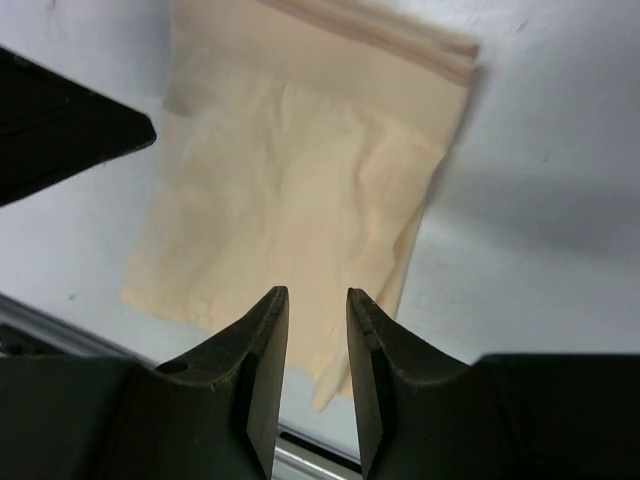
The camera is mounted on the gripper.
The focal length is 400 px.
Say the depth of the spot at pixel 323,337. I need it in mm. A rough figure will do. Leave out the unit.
257
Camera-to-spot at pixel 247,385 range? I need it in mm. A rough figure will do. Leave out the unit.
69
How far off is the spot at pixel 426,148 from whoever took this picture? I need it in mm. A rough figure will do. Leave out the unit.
180
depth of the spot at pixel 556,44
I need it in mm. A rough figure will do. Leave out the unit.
144
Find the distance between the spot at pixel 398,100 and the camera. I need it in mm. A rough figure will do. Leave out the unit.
176
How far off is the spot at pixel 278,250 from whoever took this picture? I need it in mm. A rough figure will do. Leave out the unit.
242
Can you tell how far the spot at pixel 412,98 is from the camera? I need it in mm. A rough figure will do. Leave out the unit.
173
